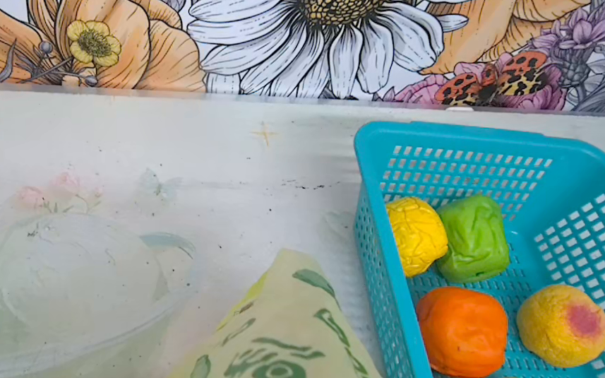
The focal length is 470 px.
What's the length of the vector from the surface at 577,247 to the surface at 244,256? 33.0 cm.
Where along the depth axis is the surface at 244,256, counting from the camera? 46.2 cm.
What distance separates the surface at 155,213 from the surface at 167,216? 1.3 cm.
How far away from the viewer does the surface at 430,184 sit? 51.7 cm.
